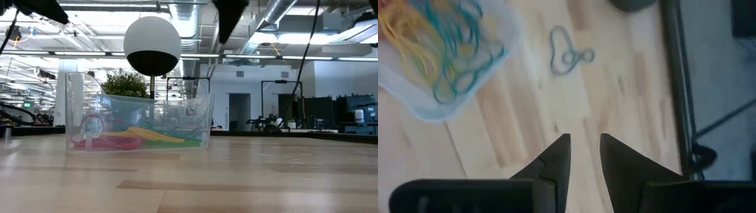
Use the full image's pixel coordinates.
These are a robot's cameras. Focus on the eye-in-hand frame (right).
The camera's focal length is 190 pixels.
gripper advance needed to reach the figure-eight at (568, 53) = 23.8 centimeters
